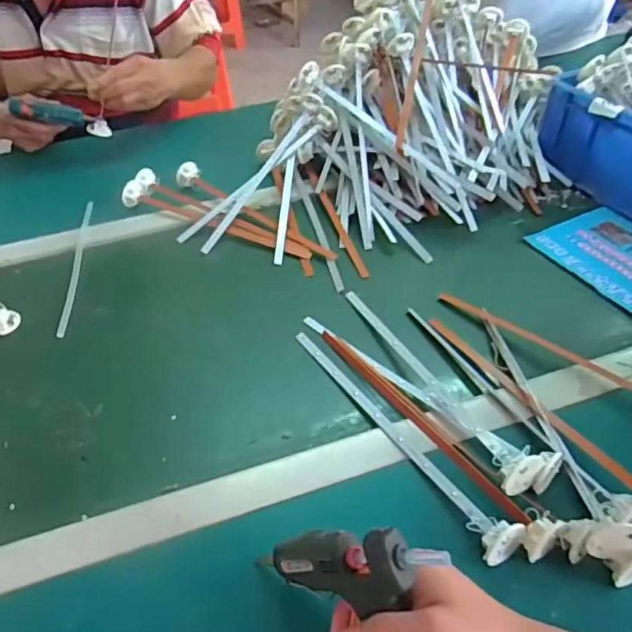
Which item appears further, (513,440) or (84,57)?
(84,57)

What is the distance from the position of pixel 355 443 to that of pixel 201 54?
2.727ft

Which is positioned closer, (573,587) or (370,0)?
(573,587)

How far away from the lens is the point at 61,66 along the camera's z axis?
3.292 ft

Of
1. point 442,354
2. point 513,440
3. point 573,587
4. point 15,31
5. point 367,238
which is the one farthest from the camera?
point 15,31

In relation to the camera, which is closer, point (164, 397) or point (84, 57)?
point (164, 397)

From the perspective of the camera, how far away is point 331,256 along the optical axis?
0.707 m

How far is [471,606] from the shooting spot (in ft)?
1.087

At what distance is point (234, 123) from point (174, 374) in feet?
2.069

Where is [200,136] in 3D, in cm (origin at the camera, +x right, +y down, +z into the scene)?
(-22.5, -34.6, 103.3)

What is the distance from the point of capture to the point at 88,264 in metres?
0.684

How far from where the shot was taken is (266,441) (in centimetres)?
50.5

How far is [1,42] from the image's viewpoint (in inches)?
37.97

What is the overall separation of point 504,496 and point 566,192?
0.542m

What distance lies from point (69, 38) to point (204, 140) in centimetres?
31.0

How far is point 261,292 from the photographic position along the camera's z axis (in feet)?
2.206

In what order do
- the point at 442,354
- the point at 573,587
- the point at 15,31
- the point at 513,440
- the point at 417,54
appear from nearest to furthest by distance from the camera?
1. the point at 573,587
2. the point at 513,440
3. the point at 442,354
4. the point at 417,54
5. the point at 15,31

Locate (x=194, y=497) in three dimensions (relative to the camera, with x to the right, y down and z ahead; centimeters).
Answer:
(-10.5, 15.6, 45.9)

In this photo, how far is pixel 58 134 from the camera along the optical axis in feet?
2.994

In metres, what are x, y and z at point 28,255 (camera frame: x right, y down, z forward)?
(-0.395, -0.083, 0.716)

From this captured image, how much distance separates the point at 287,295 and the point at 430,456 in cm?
26.9

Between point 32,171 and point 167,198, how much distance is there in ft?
1.188

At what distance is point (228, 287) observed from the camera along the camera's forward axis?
2.220 ft
